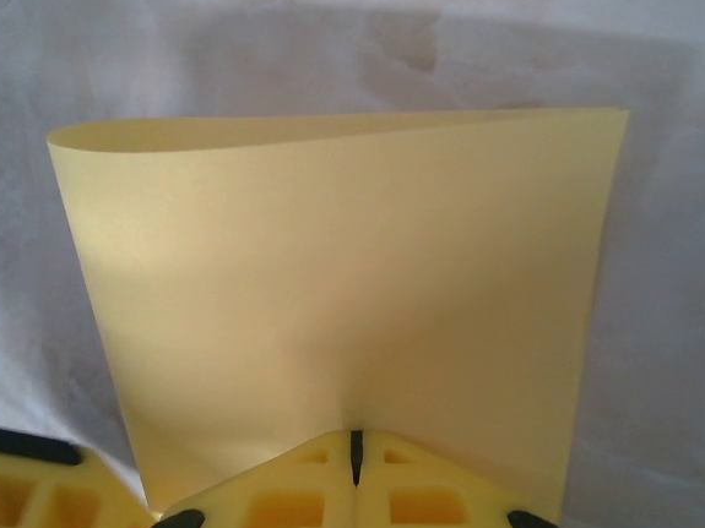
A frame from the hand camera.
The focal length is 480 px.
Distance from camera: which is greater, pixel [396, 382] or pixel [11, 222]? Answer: pixel [11, 222]
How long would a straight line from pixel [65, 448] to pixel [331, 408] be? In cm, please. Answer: 6
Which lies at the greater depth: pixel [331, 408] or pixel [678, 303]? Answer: pixel [331, 408]
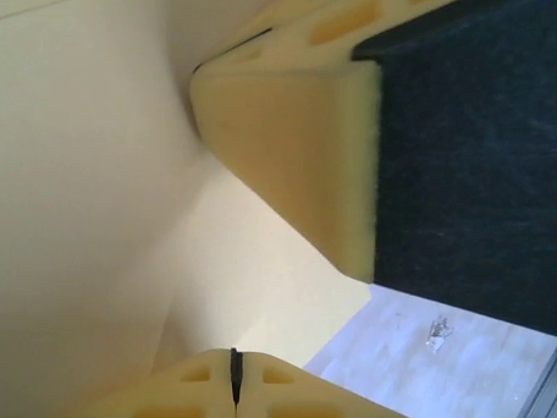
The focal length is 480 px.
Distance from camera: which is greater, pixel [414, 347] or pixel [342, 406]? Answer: pixel [414, 347]
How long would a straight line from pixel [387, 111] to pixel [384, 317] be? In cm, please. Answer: 10
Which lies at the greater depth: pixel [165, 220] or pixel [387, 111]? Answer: pixel [165, 220]
